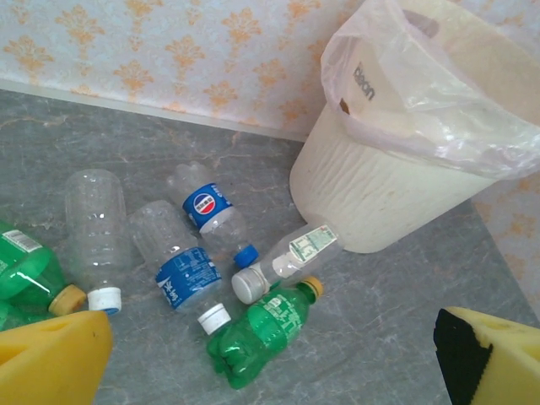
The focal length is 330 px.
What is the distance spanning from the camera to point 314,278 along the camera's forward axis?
1.423ft

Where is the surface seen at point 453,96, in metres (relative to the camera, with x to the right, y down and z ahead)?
(0.169, -0.096, 0.296)

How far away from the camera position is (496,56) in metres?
0.47

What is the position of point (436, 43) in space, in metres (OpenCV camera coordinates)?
(0.254, -0.238, 0.490)

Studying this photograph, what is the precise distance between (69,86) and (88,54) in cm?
7.0

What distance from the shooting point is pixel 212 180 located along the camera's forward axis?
0.44 metres

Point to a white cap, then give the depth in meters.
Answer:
[250, 285], 0.390 meters

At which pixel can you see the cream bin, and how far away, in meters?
[396,177], 0.385 meters

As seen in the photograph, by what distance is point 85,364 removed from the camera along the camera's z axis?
84mm

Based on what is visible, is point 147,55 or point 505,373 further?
point 147,55

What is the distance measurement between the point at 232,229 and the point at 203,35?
297 millimetres

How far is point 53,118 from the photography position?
0.47 m

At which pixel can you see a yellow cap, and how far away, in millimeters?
[315, 287], 422 millimeters

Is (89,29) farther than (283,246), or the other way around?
(89,29)

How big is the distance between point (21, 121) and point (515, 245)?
3.099ft

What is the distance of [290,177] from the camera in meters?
0.57

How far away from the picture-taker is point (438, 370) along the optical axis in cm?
47.0

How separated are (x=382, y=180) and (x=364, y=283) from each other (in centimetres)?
18.7

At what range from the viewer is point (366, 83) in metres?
0.36

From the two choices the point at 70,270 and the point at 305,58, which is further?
the point at 305,58

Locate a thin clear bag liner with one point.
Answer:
(422,93)
